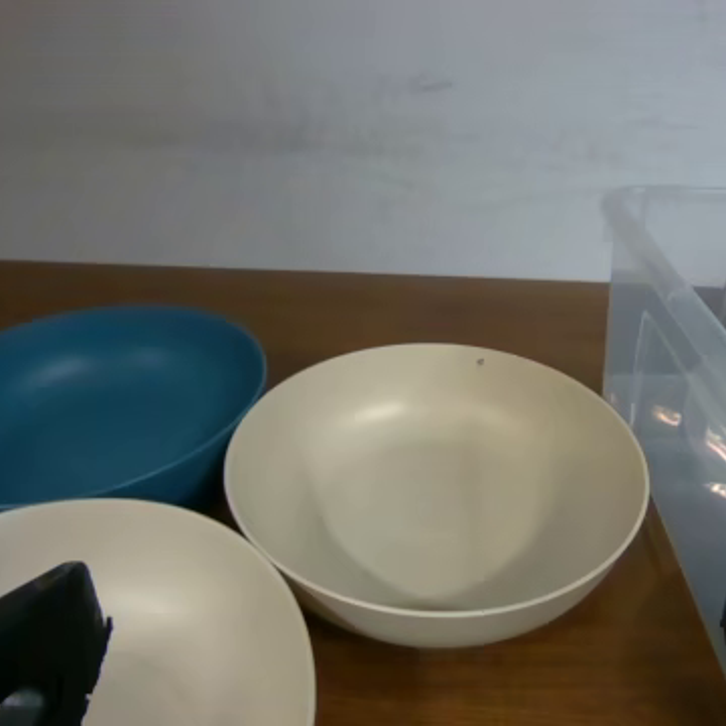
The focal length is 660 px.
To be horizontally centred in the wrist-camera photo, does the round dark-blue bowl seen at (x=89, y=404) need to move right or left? right
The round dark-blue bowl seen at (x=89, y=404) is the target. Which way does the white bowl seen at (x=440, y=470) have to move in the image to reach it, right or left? left
